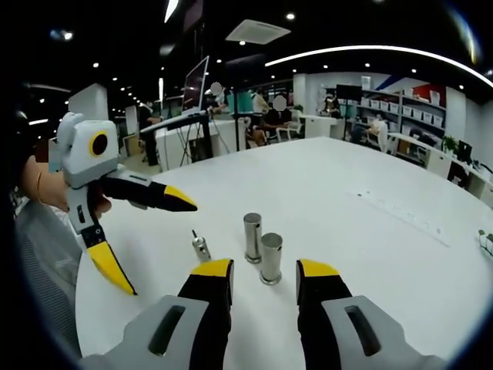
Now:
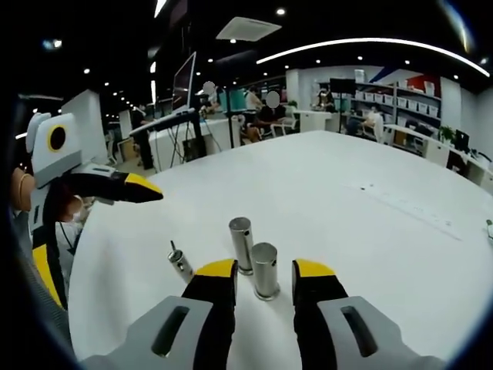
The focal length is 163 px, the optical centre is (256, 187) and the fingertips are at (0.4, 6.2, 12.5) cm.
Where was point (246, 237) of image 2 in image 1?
[257, 229]
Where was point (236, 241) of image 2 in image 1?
[248, 232]
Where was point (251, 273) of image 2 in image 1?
[258, 261]
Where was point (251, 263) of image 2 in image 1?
[259, 251]
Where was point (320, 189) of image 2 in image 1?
[323, 193]
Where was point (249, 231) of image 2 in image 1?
[260, 224]
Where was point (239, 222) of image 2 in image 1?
[252, 216]
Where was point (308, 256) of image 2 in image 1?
[312, 256]
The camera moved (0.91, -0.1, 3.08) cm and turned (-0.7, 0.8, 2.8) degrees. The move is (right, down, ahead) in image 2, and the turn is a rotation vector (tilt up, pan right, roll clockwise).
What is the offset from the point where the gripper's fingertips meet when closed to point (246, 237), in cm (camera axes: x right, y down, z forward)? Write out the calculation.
Match in image 1: (257, 229)
Lens distortion: small
Corrected for the turn = (257, 229) rotated by (0.7, -0.8, -2.8) degrees = (257, 227)
Parallax in x = 257 - 246 = 11 px
Pixels from centre = 257 - 256 = 1 px
Depth = (focal length * move right - pixels from centre * move ahead) / parallax = (163 * 0.91 - 1 * 3.08) / 11 = (148.33 - 3.08) / 11 = 145.25 / 11 = 13.2 cm
Right of the camera = (x - centre x) * depth / focal length = (246 - 256) * 13.2 / 163 = -0.8 cm
Down from the camera = (y - centre y) * depth / focal length = (237 - 187) * 13.2 / 163 = 4.0 cm
From the fingertips = (right, down, depth) - fingertips = (-0.8, 4.0, 13.2) - (0.4, 6.2, 12.5) = (-1.2, -2.2, 0.7) cm
Is that point where the fingertips would close? no
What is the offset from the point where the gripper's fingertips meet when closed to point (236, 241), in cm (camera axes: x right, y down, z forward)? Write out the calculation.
Match in image 1: (248, 232)
Lens distortion: small
Corrected for the turn = (248, 232) rotated by (0.7, -0.8, -2.8) degrees = (248, 230)
Parallax in x = 248 - 236 = 12 px
Pixels from centre = 248 - 256 = -8 px
Depth = (focal length * move right - pixels from centre * move ahead) / parallax = (163 * 0.91 - (-8) * 3.08) / 12 = (148.33 - (-24.64)) / 12 = 172.97 / 12 = 14.4 cm
Right of the camera ~ -1.8 cm
Down from the camera ~ 5.0 cm
From the fingertips = (right, down, depth) - fingertips = (-1.8, 5.0, 14.4) - (0.4, 6.2, 12.5) = (-2.2, -1.2, 1.9) cm
Is that point where the fingertips would close? no
